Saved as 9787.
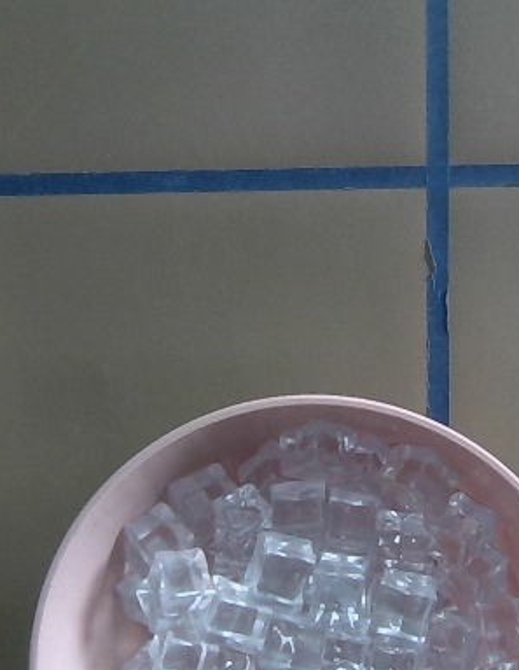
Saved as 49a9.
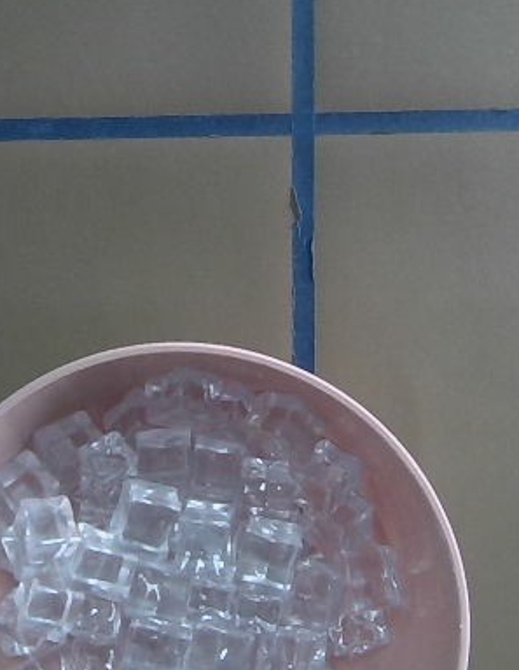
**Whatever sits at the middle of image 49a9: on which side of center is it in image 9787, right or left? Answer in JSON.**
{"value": "right"}

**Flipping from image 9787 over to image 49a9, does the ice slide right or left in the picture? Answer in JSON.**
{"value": "left"}

